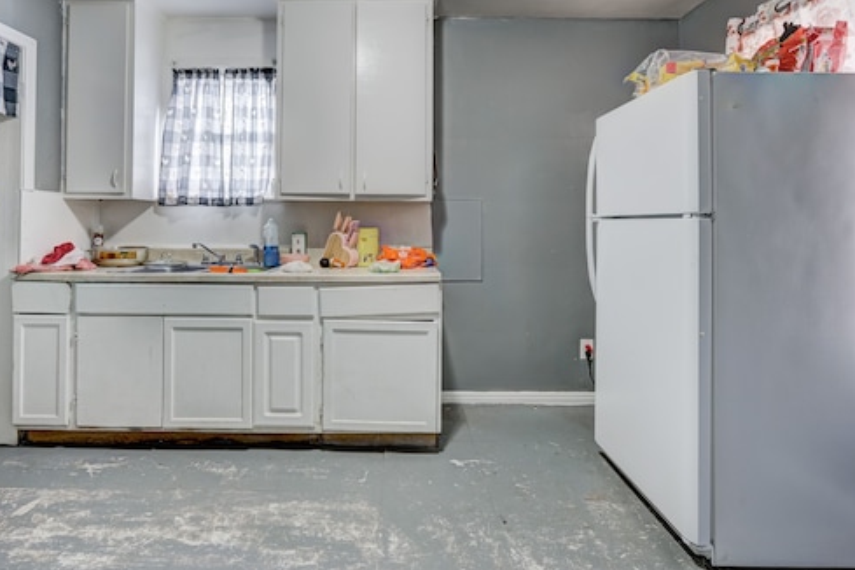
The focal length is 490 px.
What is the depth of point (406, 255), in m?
2.691
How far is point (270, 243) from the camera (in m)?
2.766
